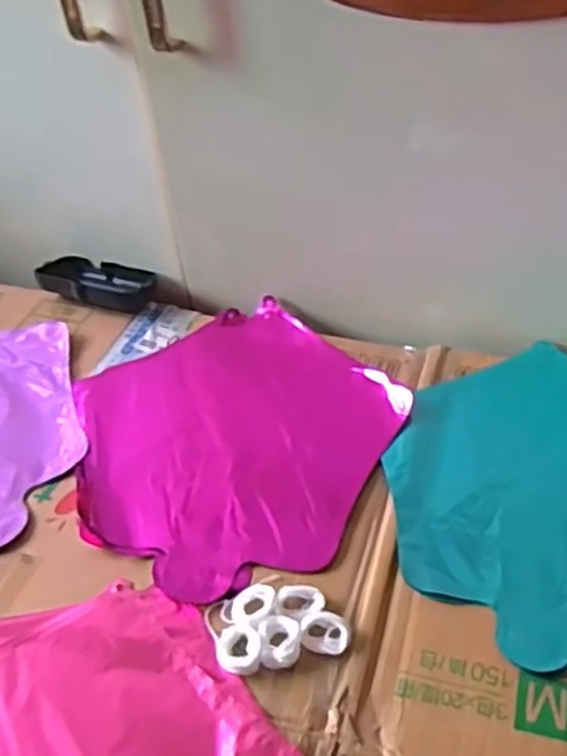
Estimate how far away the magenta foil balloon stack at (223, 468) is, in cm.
57.2
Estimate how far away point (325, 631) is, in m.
0.447
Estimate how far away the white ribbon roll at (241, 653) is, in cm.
44.3
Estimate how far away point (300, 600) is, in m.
0.461
